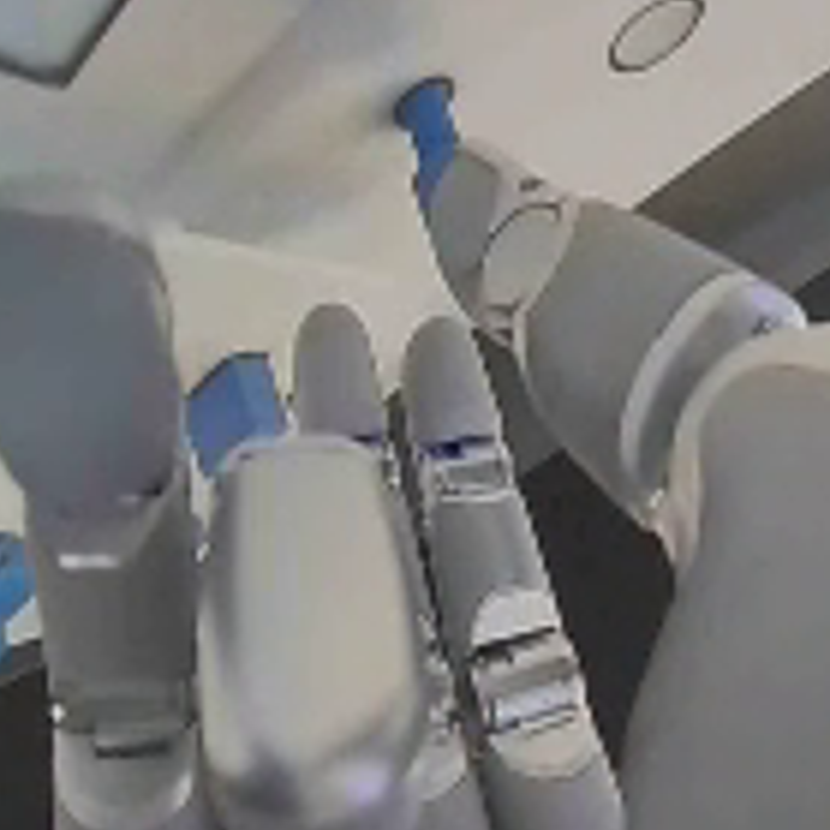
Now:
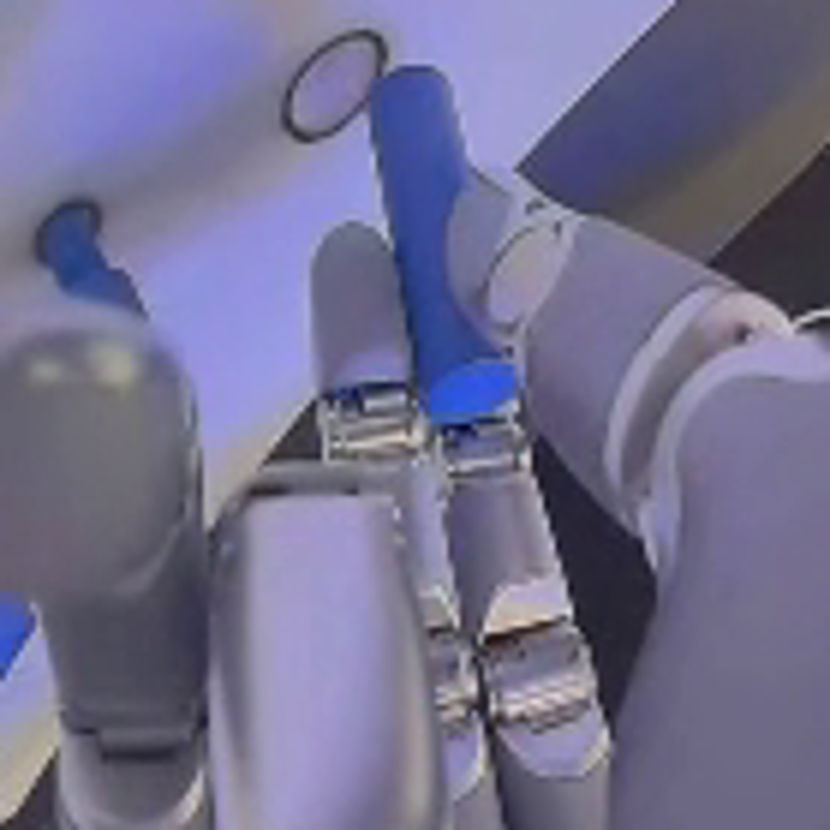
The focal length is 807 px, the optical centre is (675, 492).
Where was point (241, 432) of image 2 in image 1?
hidden
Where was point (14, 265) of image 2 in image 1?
[374, 122]
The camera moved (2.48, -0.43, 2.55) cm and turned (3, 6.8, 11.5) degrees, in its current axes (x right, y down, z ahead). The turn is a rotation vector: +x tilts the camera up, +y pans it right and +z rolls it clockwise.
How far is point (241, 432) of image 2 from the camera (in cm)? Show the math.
Match in image 1: hidden, so can't triangulate
Estimated depth ≈ 21.5 cm
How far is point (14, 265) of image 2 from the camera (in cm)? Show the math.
Match in image 1: (374, 122)
Lens distortion: too large to triangulate
Estimated depth ≈ 9.7 cm
